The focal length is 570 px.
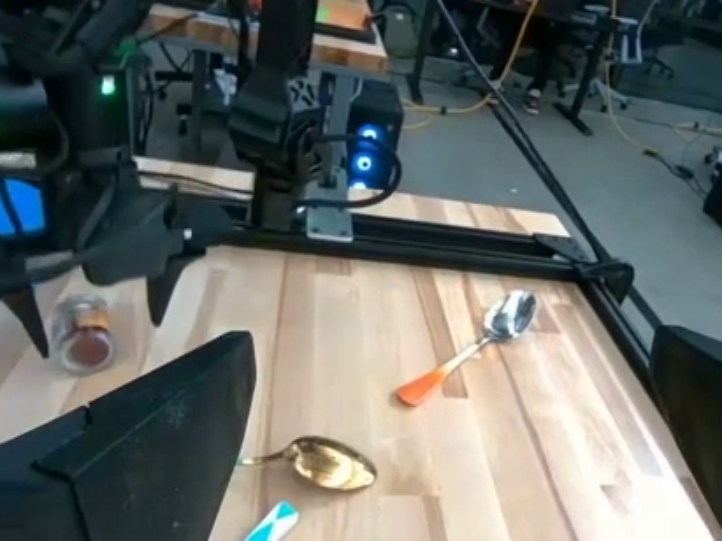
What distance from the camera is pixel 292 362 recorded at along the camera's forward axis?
1.614 feet

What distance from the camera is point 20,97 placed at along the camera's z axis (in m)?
0.326

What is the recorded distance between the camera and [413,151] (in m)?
3.417

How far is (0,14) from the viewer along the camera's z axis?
1.091ft

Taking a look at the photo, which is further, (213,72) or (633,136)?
(633,136)

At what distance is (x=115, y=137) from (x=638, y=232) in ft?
10.357

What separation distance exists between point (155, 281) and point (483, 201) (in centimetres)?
268.9

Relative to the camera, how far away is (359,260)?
645 mm

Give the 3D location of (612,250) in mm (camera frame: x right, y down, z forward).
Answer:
(1270, -102, 2790)

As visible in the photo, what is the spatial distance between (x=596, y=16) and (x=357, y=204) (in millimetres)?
4232

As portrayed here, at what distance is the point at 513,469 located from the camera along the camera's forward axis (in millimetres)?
429

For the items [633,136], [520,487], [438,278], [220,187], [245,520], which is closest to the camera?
[245,520]

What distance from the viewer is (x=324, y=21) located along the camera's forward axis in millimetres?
1584

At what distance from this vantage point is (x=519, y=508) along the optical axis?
40.1 centimetres

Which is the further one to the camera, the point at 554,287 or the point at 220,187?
the point at 220,187

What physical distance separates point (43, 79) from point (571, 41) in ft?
16.441

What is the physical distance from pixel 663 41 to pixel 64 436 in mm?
5887

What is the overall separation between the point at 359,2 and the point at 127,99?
1683mm

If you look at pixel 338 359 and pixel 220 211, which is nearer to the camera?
pixel 220 211

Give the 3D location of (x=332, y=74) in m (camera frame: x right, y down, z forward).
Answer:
(-0.074, -0.537, 1.581)

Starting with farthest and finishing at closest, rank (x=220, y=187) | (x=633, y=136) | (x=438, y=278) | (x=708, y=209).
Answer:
(x=633, y=136), (x=708, y=209), (x=220, y=187), (x=438, y=278)

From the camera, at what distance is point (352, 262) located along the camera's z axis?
63.9 centimetres

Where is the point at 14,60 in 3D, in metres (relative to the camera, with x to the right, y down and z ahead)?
(-0.185, -0.113, 0.324)
